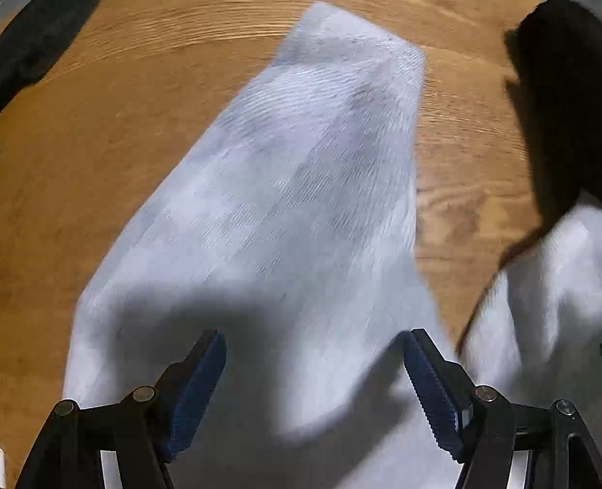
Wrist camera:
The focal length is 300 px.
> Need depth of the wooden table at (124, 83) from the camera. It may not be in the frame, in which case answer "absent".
roughly 13.3 cm
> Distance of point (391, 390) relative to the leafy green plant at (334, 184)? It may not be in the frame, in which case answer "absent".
absent
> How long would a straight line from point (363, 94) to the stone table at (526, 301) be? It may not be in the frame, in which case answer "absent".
absent
